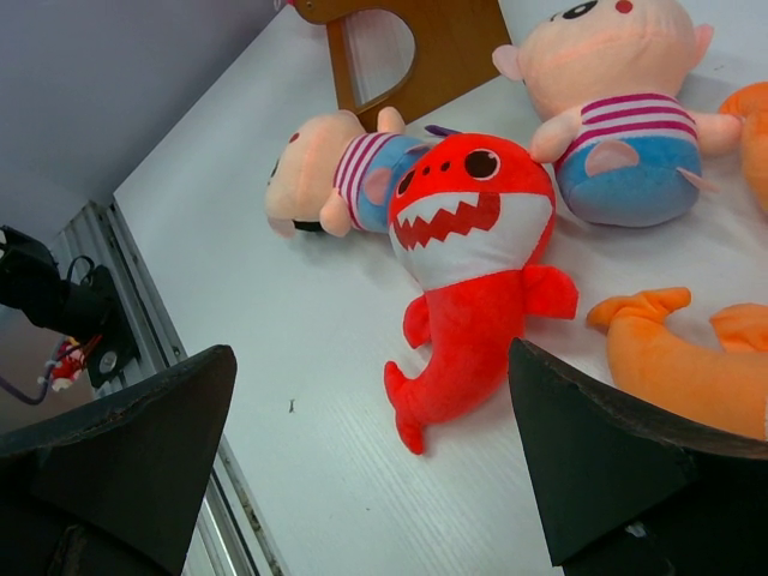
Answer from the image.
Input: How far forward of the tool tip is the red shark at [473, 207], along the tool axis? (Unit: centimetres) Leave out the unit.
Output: 14.7
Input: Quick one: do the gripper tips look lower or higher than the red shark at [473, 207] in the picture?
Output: lower
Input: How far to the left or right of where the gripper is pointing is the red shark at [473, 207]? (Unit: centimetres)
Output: 6.0 right
